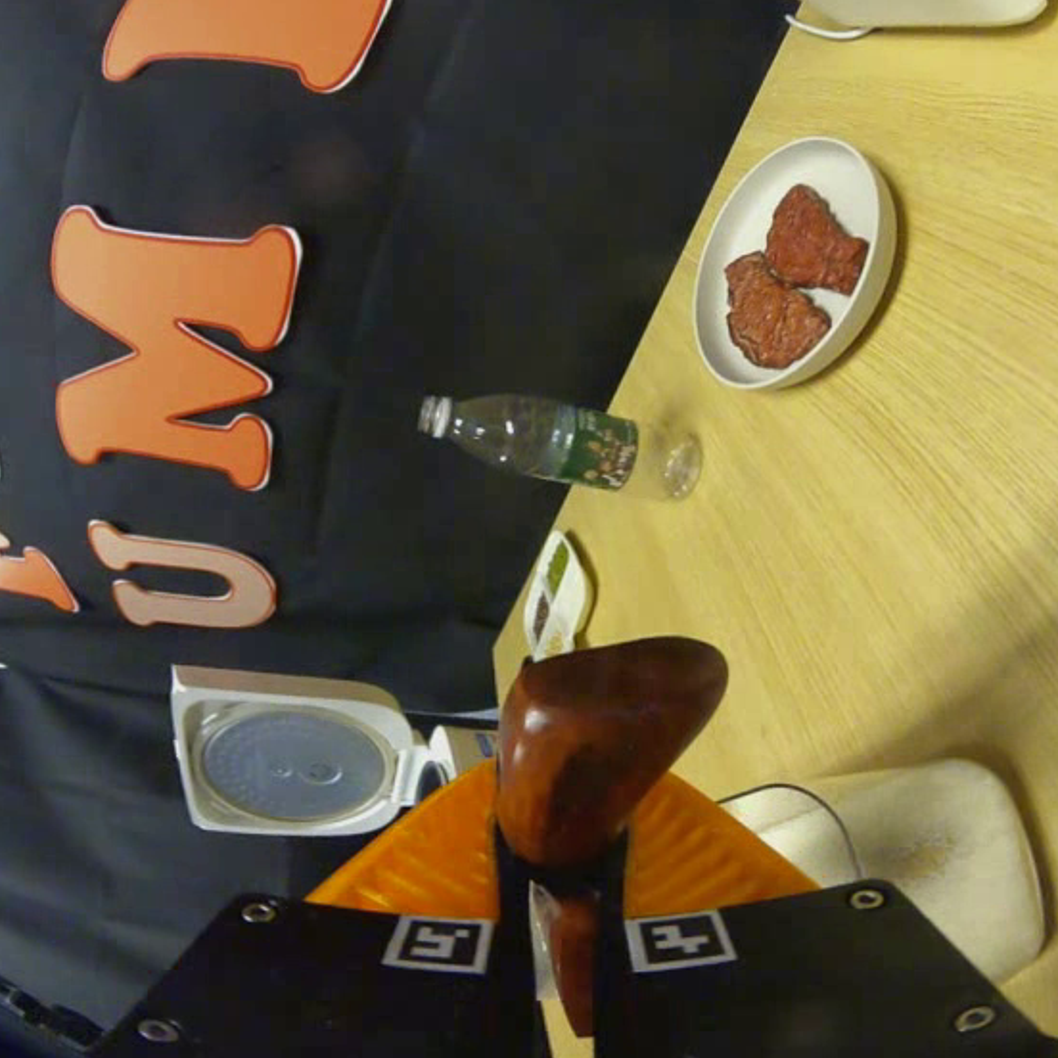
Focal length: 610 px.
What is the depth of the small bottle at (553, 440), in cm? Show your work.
Actual size: about 22.0 cm
Opposite edges: (419, 413), (697, 469)
Size in pixels = sqrt((697 - 419)^2 + (469 - 413)^2) = 284 px
Depth = focal length * actual size / size in pixels = 610 * 22.0 / 284 = 47.3 cm
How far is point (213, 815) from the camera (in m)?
0.46
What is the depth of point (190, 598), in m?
0.82
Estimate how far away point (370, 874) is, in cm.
7.9
